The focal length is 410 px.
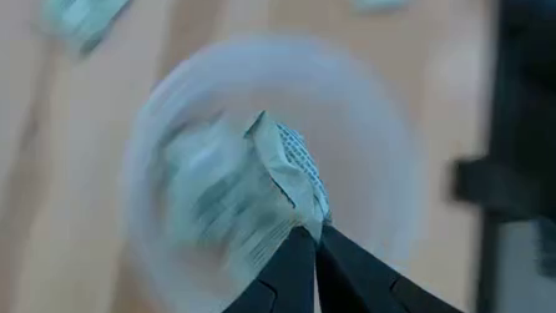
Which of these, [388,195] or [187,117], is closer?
[187,117]

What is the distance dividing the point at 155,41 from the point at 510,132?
0.210 metres

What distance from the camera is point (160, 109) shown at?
0.178 m

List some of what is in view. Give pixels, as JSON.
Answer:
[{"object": "sachet", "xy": [287, 171]}]

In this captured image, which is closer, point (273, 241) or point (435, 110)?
point (273, 241)

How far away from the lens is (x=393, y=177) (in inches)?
8.36

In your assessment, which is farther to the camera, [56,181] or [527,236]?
[527,236]

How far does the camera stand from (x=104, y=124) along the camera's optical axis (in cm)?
17.0

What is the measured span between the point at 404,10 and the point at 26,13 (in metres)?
0.189

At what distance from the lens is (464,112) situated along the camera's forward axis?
9.25 inches

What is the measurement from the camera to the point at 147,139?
174 mm

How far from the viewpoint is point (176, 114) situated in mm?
180

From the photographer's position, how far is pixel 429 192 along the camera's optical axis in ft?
0.716

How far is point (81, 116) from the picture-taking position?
0.548ft

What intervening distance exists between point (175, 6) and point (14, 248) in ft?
0.404

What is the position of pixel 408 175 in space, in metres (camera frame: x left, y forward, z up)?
(-0.069, 0.215, -0.010)

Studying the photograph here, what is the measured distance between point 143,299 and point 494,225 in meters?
0.187

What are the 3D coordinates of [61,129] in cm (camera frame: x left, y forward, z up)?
(8.9, 16.4, 1.1)
